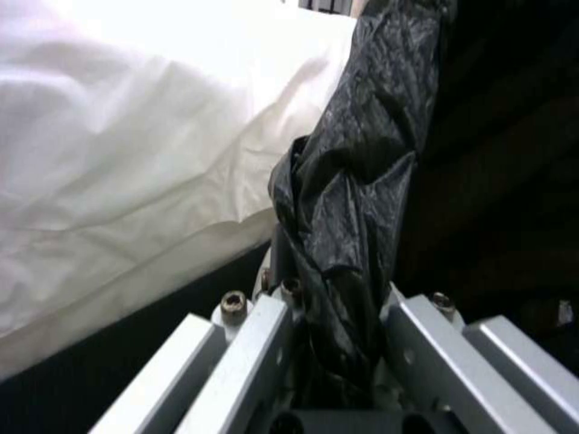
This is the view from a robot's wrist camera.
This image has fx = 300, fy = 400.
Q1. Along the viewing direction, how far away is the spot at (26, 294)?
A1. 8.3 inches

Q2. For the spot at (177, 222) and the spot at (45, 79), whose distance to the camera is larger?
A2. the spot at (177, 222)

Q3. Is the spot at (176, 124) further away from the camera than the spot at (104, 398)? Reply YES or NO.
A3. NO

Q4. The spot at (206, 85) or the spot at (23, 234), which one's closer?
A4. the spot at (23, 234)

Q5. How long would a straight line from the spot at (177, 222) to the spot at (23, 234) be?
A5. 4.5 inches

